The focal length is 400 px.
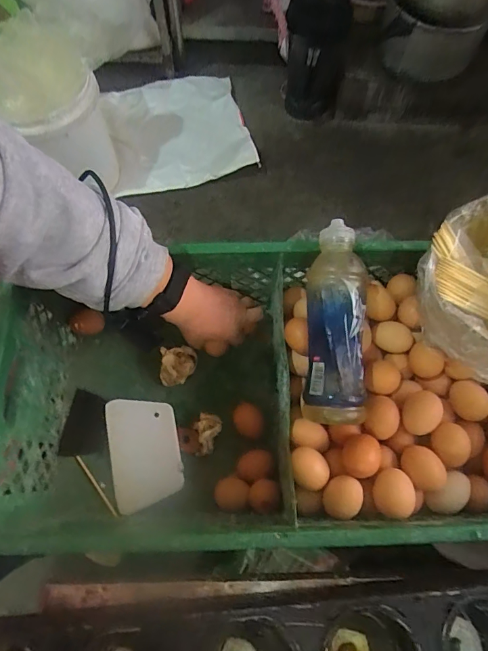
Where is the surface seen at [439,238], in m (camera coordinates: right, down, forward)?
(0.202, -0.090, 0.412)

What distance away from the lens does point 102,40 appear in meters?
1.054

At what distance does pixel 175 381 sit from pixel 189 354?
1.72 inches

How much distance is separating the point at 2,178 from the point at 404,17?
1.301 metres

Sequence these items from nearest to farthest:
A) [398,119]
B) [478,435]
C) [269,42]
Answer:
[478,435], [269,42], [398,119]

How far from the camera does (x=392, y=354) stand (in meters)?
0.514

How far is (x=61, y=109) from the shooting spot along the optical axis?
991 millimetres

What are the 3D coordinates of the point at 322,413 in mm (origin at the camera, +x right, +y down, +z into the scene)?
(84, 94, 429)

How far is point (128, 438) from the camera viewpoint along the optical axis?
560 millimetres

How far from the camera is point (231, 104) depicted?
1.443 m

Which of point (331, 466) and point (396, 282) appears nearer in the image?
point (331, 466)

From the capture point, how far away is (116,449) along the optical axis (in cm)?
56.0

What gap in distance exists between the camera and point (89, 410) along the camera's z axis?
585 millimetres

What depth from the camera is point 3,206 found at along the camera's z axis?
0.936ft

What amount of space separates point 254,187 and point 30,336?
3.286ft

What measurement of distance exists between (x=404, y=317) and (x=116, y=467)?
17.16 inches

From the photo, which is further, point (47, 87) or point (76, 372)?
point (47, 87)

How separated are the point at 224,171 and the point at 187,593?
1263 mm

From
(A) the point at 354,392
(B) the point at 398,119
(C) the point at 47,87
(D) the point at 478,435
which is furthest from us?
(B) the point at 398,119

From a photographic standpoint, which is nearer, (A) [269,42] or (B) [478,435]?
(B) [478,435]

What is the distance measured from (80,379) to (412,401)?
462mm

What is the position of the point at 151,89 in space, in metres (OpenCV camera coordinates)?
(-0.332, -0.845, 1.436)

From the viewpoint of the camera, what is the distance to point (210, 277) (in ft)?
1.756
